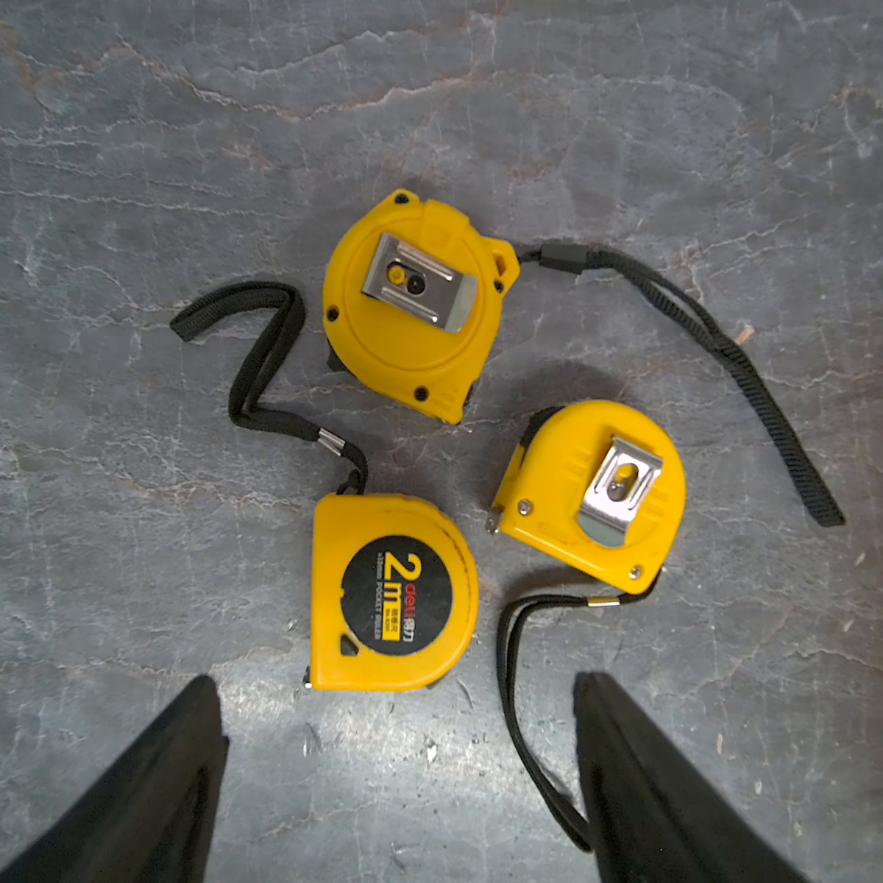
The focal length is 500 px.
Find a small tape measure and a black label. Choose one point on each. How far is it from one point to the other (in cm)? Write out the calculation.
Small tape measure: pixel (422, 277), depth ≈ 15.5 cm
Black label: pixel (397, 593), depth ≈ 15.7 cm
Difference in the image plane ≈ 9.4 cm
Depth difference = 15.7 − 15.5 = 0.2 cm
Straight-line distance = √(difference in the image plane² + depth difference²) = √(9.4² + 0.2²) = 9.4 cm
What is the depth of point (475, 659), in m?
0.183
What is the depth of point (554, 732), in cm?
18.4
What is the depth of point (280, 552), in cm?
18.0
